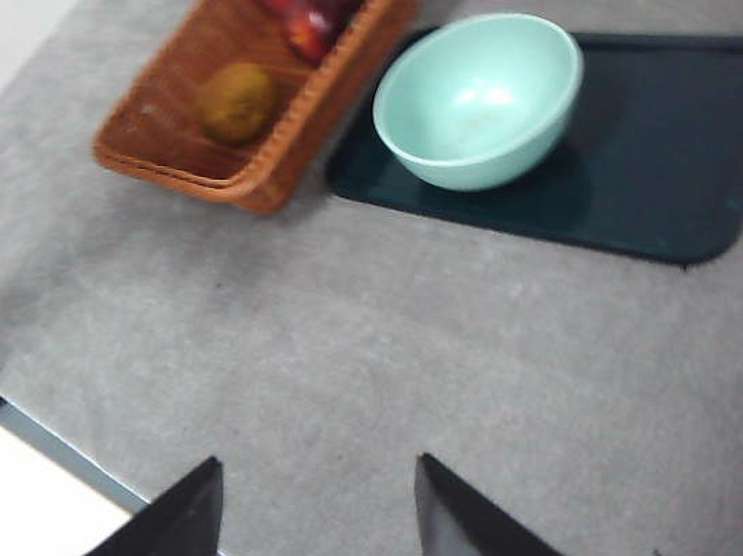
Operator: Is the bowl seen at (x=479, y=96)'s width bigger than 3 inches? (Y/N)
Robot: Y
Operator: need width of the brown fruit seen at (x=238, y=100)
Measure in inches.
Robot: about 2.7 inches
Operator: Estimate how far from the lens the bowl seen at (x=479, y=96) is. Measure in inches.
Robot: about 16.7 inches
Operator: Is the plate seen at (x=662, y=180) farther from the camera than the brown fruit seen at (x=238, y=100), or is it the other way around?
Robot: the brown fruit
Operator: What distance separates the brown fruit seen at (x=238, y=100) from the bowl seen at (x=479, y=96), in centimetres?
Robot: about 18.1 centimetres
